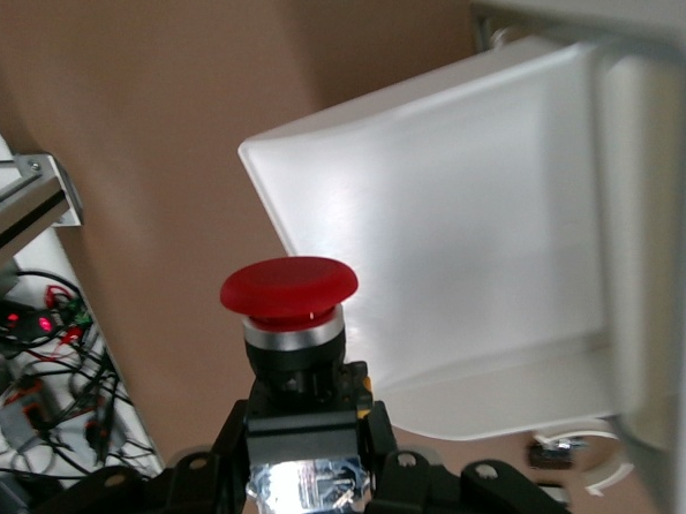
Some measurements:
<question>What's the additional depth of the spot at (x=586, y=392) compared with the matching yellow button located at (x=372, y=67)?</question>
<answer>I can't see the matching yellow button here.</answer>
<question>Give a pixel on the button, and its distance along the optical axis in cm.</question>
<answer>(x=287, y=289), 11.9 cm</answer>
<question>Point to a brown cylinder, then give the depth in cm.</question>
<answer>No brown cylinder in view, so I can't say.</answer>
